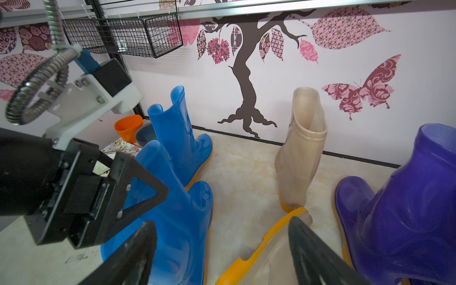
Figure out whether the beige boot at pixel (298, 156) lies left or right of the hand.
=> For the beige boot at pixel (298, 156), it's right.
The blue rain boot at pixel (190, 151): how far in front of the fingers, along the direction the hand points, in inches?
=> 13.4 inches forward.
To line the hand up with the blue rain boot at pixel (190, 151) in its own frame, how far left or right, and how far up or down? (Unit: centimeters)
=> The sideways and vertical offset from the gripper's axis to the blue rain boot at pixel (190, 151) is 9.6 centimeters left and 15.9 centimeters down.
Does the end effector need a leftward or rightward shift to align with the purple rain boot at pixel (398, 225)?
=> Right, I think.
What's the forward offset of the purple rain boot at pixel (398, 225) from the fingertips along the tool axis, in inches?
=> Approximately 4.0 inches.
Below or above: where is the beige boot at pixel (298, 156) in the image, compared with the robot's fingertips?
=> The beige boot at pixel (298, 156) appears above the robot's fingertips in the image.
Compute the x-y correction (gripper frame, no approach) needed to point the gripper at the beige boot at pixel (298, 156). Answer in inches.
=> Aligning the claw with the beige boot at pixel (298, 156) in the gripper's frame takes 5.6 inches right and 3.1 inches down.
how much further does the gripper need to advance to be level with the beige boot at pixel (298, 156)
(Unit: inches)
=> Estimated 7.6 inches.
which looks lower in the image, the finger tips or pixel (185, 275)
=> Pixel (185, 275) is lower in the image.
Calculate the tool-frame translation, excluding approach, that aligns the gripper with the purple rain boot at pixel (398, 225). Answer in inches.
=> The gripper should go 10.6 inches right and 5.3 inches down.
